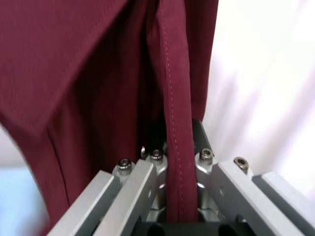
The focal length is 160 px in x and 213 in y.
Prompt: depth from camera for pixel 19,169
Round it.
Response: About 51 cm from the camera.

